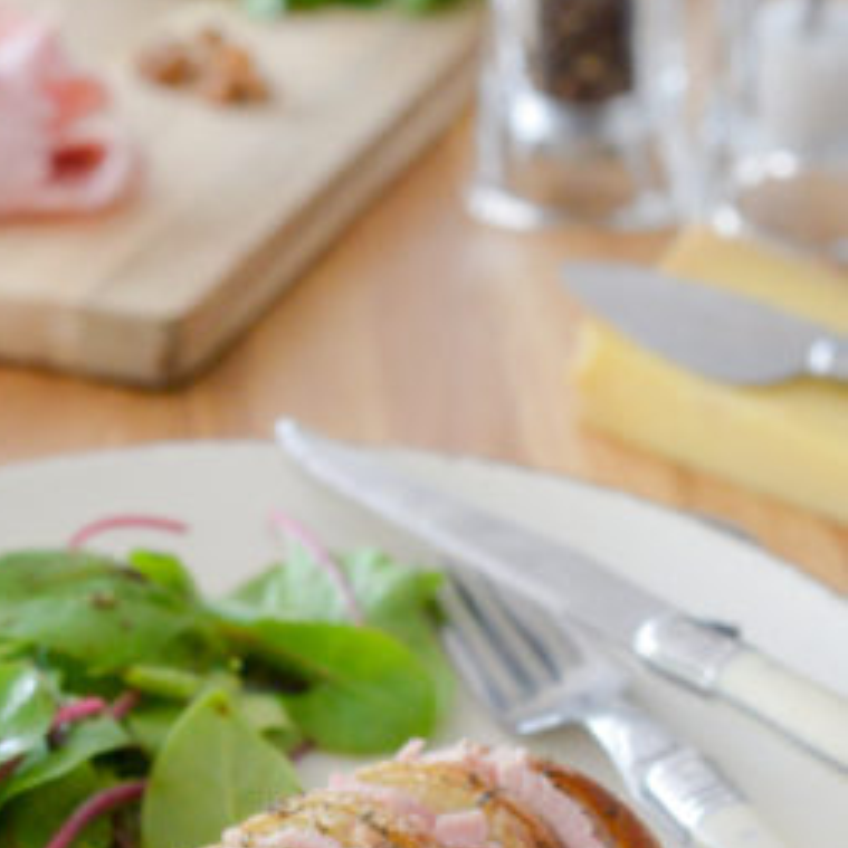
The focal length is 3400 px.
### I'd like the distance from the camera to the fork tine at (507, 648). Use millimetres. Leave out the unit.
603

